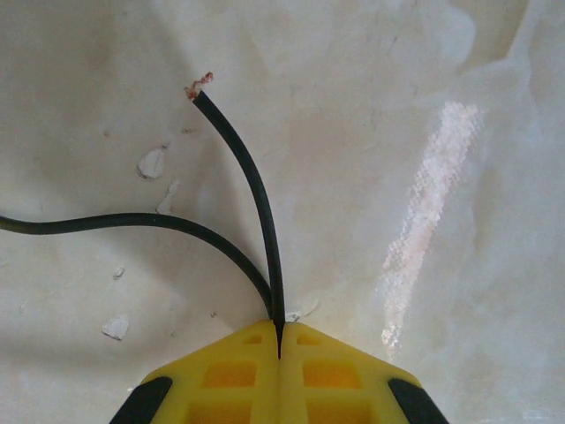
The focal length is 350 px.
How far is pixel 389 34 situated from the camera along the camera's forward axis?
84 millimetres

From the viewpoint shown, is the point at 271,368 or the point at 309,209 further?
the point at 309,209

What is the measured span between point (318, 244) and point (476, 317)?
47 millimetres

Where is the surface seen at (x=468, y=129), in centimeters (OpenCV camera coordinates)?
(4.8, -2.1, 8.6)

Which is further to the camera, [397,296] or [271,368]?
[397,296]

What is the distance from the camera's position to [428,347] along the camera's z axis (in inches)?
3.69

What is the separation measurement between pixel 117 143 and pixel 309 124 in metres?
0.050

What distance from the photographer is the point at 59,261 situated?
95mm

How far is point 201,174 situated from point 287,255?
31 mm

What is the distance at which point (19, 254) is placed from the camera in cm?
9.5

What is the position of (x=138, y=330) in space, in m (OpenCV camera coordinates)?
(-0.039, 0.032, 0.097)

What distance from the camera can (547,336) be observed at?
0.302 feet

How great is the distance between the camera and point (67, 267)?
0.312 feet

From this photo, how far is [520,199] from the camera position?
0.088 metres

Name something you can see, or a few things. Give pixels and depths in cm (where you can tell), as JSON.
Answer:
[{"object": "desk", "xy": [459, 97], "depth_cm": 8.5}, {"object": "loose black cable", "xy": [252, 177]}]

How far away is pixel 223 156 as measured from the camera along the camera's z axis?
0.089 m
